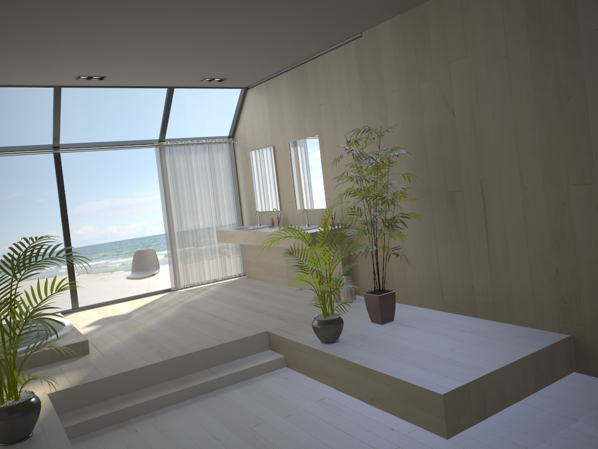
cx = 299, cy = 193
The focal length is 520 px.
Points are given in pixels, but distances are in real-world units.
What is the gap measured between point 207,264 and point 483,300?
4282 millimetres

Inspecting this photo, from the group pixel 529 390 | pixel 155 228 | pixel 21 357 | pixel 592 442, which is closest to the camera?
pixel 592 442

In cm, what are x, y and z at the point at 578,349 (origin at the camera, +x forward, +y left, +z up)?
(369, -199, -112)

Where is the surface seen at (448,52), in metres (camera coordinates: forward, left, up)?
(4.37, -1.26, 1.19)

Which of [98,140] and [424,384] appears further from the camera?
[98,140]

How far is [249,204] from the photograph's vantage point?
25.3 ft

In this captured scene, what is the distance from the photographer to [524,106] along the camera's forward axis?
12.6ft

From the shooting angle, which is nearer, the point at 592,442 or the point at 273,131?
the point at 592,442

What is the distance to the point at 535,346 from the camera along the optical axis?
3.57 metres

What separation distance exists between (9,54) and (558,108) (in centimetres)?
458

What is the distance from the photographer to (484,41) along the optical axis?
4.06 m

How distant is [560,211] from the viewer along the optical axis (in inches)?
145

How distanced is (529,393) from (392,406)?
93 centimetres

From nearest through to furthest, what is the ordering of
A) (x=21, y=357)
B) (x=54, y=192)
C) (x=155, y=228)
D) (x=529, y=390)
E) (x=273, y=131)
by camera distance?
(x=529, y=390)
(x=21, y=357)
(x=273, y=131)
(x=54, y=192)
(x=155, y=228)

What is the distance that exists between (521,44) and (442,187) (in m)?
1.35

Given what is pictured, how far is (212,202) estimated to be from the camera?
24.9ft

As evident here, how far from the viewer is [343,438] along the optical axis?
3141mm

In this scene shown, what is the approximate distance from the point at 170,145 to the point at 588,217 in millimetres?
5391

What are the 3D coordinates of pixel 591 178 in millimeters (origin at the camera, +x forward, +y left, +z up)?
(3488, -1972, 104)

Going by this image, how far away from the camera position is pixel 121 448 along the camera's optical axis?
11.0 feet

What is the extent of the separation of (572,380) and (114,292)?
15.3m

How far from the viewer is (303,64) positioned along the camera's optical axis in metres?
6.16

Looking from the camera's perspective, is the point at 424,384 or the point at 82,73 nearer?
the point at 424,384
